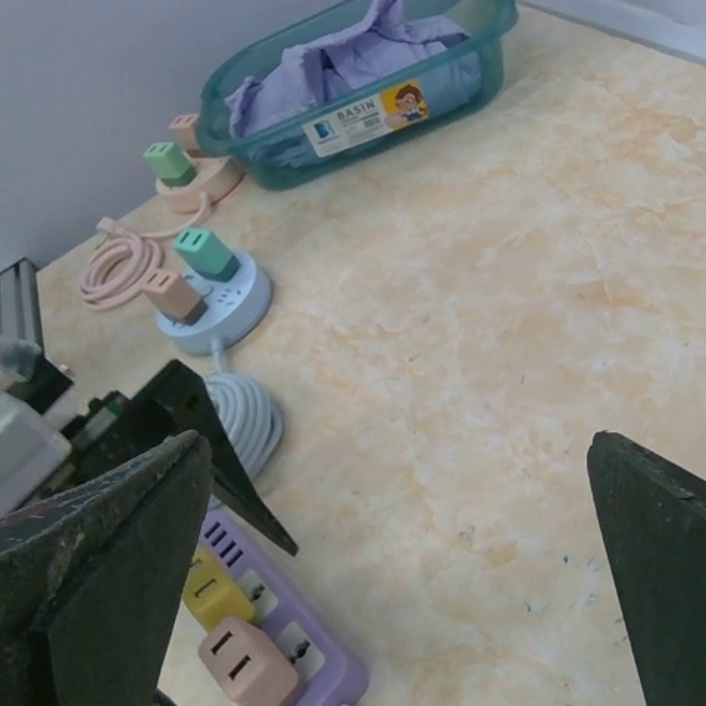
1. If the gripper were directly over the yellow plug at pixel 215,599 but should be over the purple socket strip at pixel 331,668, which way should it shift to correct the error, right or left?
right
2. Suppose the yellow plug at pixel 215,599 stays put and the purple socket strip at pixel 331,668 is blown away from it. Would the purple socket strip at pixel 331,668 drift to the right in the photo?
yes
